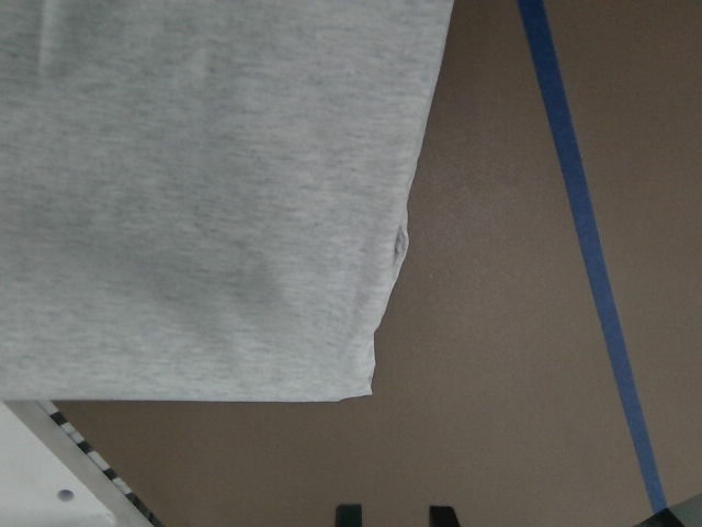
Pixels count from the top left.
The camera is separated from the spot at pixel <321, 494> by 305 millimeters.
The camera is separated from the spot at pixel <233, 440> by 283 millimeters.
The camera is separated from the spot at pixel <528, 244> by 253 millimeters.
